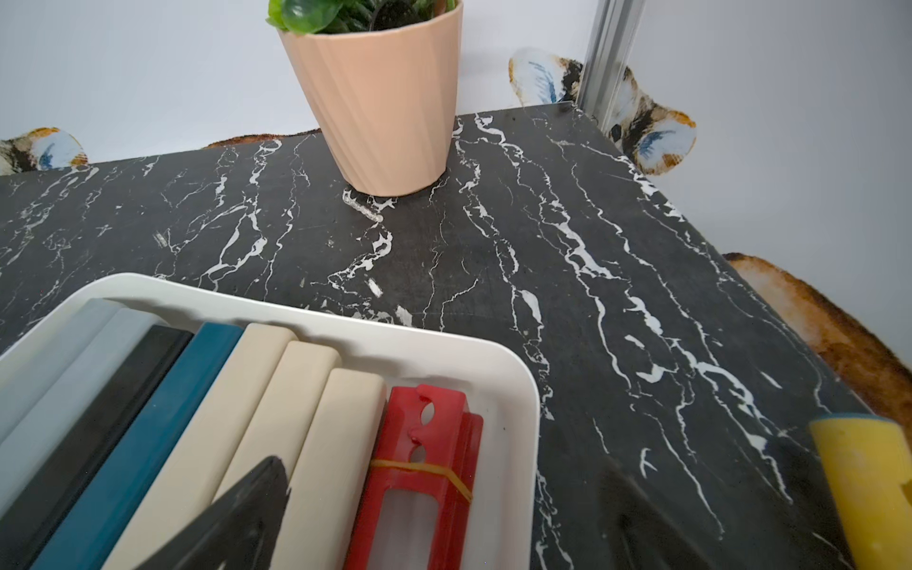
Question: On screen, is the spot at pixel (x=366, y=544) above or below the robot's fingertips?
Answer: below

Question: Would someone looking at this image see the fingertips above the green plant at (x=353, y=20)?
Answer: no

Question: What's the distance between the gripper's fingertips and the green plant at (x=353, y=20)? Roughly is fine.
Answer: 249 mm

